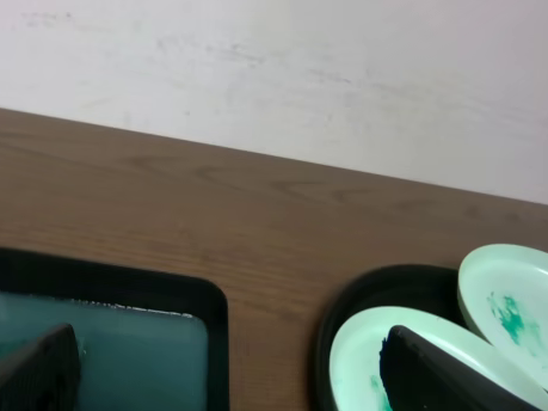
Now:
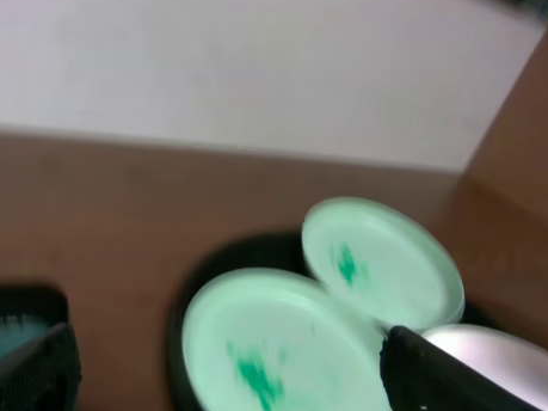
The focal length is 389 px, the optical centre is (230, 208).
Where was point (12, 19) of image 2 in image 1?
[194, 44]
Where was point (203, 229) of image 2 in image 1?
[348, 255]
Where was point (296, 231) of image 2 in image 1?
[453, 272]
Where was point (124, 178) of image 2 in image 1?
[273, 194]
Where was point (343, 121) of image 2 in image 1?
[514, 155]
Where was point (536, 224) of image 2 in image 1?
out of view
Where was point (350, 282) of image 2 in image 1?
[516, 341]
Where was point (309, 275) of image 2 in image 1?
[467, 323]
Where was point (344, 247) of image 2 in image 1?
[509, 299]
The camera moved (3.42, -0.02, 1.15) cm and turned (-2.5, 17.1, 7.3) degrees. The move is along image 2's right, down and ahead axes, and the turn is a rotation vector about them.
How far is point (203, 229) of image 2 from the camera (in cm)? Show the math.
Match in image 1: (348, 255)
Lens distortion: small
Without the rotation = (348, 255) rotated by (2.5, -17.1, -7.3) degrees = (232, 229)
Shift in x = 232 - 203 = 29 px
Pixels from centre = 232 - 230 = 2 px
Depth = (focal length * move right - pixels from centre * move ahead) / shift = (389 * 3.42 - 2 * 1.15) / 29 = (1330.38 - 2.3) / 29 = 1328.08 / 29 = 45.8 cm
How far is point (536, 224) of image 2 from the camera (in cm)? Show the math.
Match in image 1: out of view, so can't triangulate
Estimated depth ≈ 74.2 cm
